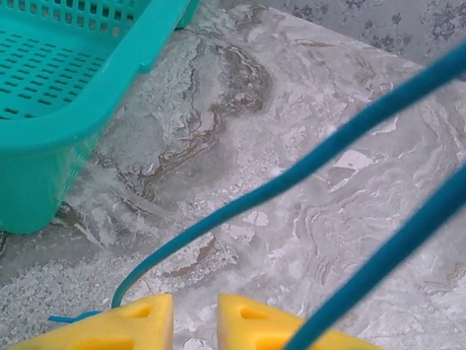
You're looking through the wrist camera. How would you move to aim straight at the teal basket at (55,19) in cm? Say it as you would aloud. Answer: Twelve centimetres left; five centimetres up
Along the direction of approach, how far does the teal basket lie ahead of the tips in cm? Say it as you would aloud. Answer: Twenty-eight centimetres
